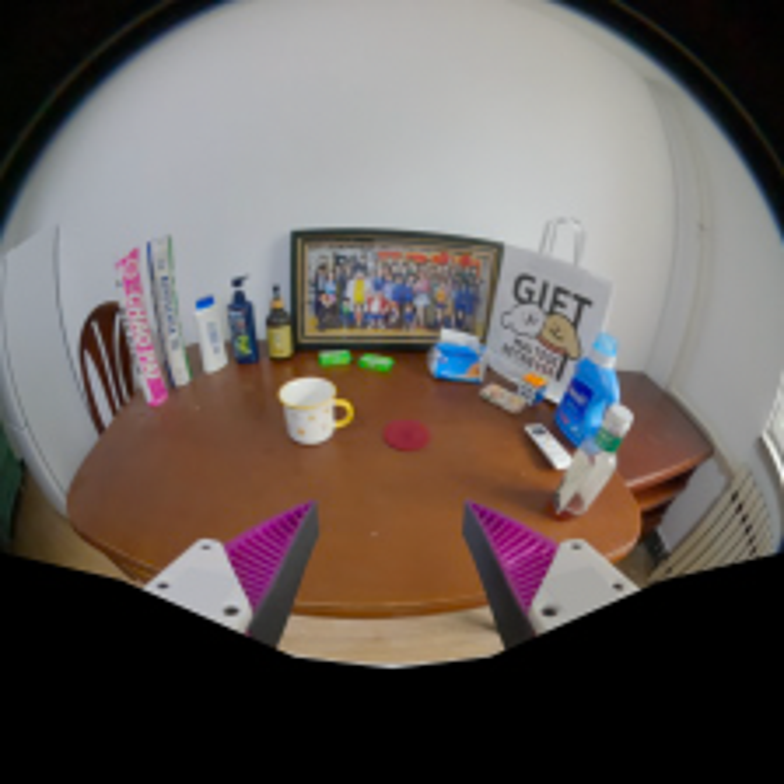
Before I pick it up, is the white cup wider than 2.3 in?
yes
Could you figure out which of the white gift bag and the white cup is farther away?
the white gift bag
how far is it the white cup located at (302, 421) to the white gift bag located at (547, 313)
about 22.8 in
